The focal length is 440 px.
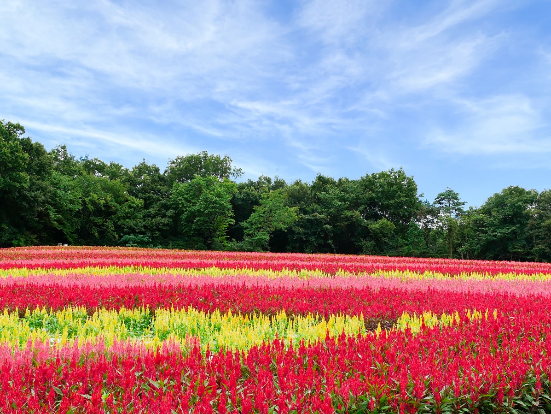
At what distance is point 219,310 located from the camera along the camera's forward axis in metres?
7.00

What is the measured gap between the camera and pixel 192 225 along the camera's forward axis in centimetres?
3765

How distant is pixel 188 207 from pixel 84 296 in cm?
3066

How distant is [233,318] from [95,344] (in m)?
1.81

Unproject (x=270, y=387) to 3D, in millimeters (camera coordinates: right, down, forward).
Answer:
(-40, 1371, 3268)

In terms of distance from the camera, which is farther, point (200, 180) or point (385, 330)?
point (200, 180)

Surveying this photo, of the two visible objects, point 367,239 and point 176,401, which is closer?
point 176,401

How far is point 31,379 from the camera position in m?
3.49

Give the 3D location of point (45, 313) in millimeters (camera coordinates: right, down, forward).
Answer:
(-3423, 1589, 6355)

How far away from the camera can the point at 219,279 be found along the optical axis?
10.1 m

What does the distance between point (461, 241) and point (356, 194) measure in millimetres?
10800

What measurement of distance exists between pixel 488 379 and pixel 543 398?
0.77 m

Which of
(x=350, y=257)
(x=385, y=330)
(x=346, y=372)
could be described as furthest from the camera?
(x=350, y=257)

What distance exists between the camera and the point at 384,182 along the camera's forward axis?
42.0m

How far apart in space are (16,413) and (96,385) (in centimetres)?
59

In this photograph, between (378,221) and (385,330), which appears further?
(378,221)

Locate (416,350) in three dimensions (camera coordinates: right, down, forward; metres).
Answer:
(1.41, 1.44, 4.33)

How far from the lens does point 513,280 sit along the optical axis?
37.6 ft

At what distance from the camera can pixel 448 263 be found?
19.2 m

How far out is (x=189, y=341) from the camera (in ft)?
15.1

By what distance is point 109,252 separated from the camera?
2025cm

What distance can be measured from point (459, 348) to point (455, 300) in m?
3.01

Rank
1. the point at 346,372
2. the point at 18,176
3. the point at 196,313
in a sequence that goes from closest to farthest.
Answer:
the point at 346,372 → the point at 196,313 → the point at 18,176
